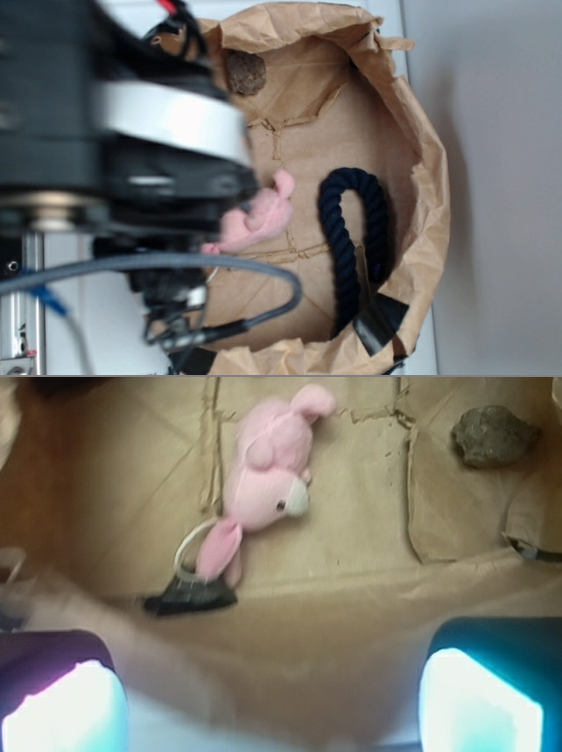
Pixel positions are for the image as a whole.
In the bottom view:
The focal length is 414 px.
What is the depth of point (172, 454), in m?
0.22
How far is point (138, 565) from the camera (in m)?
0.22
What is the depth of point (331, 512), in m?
0.22
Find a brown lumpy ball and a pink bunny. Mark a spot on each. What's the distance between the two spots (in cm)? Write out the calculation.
Brown lumpy ball: pixel (492, 437), depth ≈ 19.9 cm
Pink bunny: pixel (266, 475), depth ≈ 18.9 cm
Offset across the image ≈ 11.4 cm
Depth offset = 19.9 − 18.9 = 1.0 cm
Total distance = √(offset across the image² + depth offset²) = √(11.4² + 1.0²) = 11.4 cm
